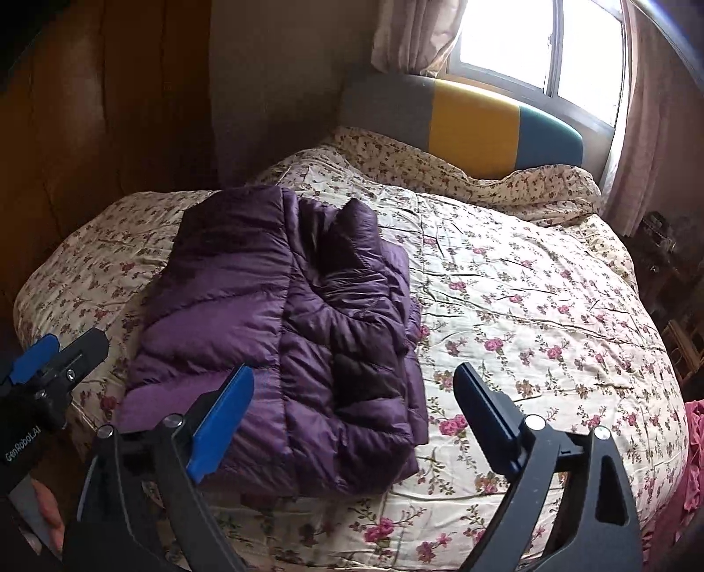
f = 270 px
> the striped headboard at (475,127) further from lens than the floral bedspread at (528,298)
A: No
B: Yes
B
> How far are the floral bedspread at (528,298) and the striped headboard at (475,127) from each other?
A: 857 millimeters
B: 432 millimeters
A
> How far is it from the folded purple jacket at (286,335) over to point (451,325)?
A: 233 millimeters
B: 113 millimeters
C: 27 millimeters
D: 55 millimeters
A
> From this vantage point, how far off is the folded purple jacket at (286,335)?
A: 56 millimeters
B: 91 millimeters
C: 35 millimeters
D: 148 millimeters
D
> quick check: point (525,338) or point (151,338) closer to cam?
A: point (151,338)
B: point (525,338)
A
